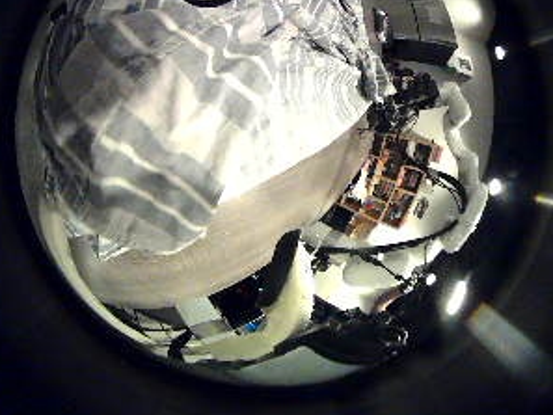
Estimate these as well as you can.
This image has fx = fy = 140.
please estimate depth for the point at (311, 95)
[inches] About 4.9 inches from the camera.
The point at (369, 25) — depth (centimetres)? It's about 14.1 centimetres away.
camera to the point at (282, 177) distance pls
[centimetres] Looks like 19.4 centimetres.
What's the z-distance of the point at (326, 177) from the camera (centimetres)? Maybe 32.5 centimetres.
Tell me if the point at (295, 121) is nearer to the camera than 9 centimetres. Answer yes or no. no
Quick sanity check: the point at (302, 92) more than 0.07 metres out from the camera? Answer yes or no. yes
